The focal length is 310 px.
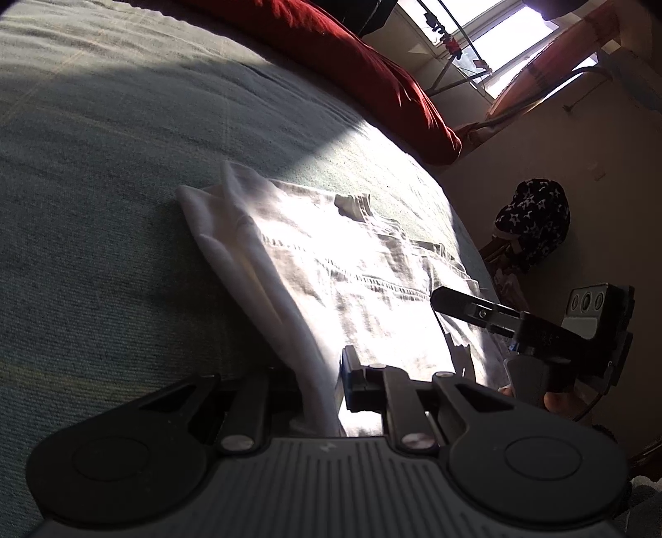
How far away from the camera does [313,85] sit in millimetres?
477

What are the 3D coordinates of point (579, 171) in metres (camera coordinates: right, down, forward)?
(1.384, -0.598, 1.208)

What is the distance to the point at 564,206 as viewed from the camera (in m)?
1.048

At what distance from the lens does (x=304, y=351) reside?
113mm

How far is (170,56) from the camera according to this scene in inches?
8.89

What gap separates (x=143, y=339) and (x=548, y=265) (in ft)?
5.545

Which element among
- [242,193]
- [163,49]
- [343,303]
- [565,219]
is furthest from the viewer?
[565,219]

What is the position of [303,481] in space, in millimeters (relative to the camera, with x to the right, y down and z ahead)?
(-5, 38, 49)

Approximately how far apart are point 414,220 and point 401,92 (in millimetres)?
490

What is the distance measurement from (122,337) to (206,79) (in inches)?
10.67

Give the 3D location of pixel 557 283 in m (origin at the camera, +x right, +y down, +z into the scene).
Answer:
(1.153, 0.017, 1.248)

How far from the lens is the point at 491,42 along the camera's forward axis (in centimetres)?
179.7

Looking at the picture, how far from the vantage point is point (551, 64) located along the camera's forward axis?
1.147m

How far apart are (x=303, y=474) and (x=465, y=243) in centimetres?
69.8

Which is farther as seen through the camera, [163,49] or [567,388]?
[163,49]

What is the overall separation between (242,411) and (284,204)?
14.6 cm

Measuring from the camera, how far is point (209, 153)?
0.622 ft

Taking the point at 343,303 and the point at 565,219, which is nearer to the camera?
the point at 343,303

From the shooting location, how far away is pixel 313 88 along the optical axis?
46.7 cm

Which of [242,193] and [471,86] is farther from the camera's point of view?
[471,86]

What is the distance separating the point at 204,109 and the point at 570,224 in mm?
1705

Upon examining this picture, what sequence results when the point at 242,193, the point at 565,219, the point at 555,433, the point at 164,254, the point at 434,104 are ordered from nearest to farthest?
the point at 555,433, the point at 164,254, the point at 242,193, the point at 565,219, the point at 434,104

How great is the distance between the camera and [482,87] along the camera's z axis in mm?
1752
